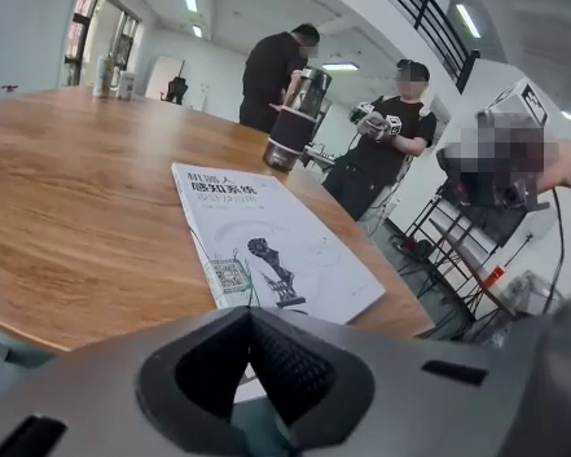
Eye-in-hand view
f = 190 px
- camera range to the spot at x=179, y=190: 210 mm
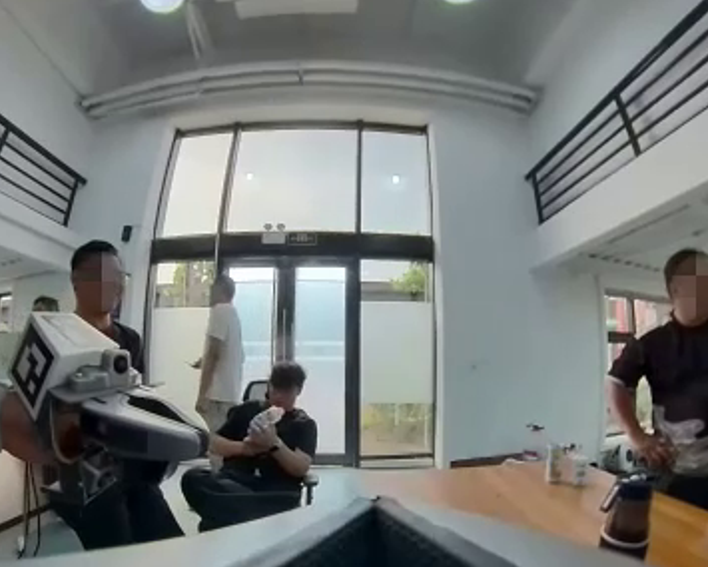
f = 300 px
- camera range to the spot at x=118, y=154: 3742 mm
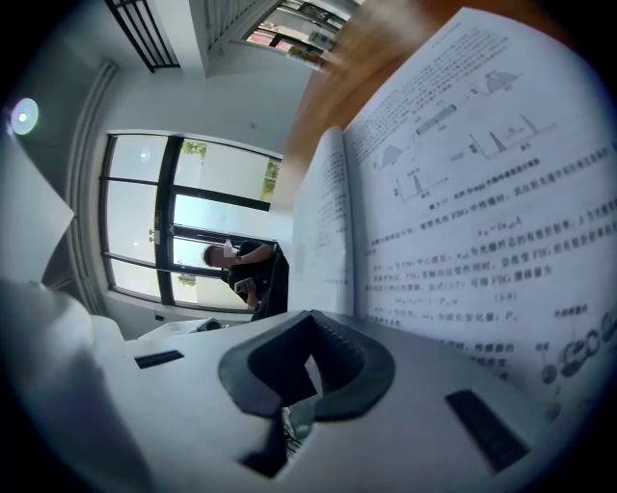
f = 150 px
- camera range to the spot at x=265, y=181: 2693 mm
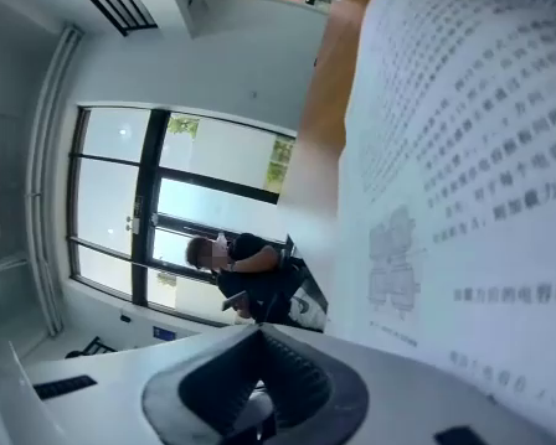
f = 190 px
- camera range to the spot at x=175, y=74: 2139 mm
